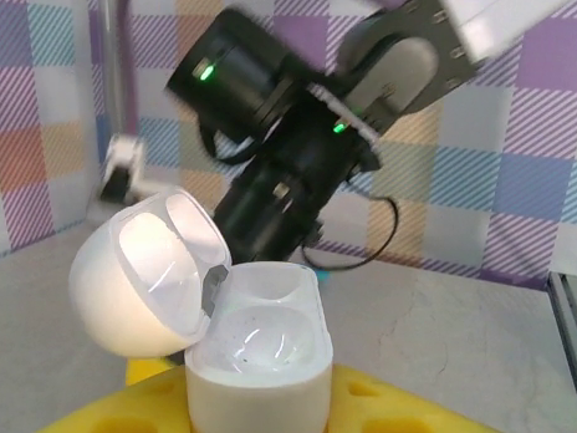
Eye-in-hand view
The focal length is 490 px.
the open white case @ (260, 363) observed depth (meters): 0.063
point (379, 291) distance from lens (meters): 0.633
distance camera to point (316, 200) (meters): 0.301
